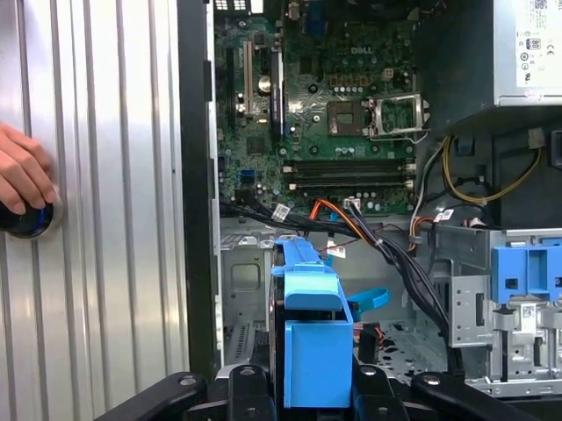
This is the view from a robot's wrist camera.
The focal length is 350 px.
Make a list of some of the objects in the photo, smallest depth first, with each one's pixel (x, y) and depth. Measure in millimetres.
blue drive bracket: [318, 352], 105 mm
blue drive bracket: [376, 298], 269 mm
blue drive bracket: [536, 270], 288 mm
metal power supply: [486, 66], 299 mm
black cable bundle: [418, 285], 340 mm
green motherboard: [294, 115], 425 mm

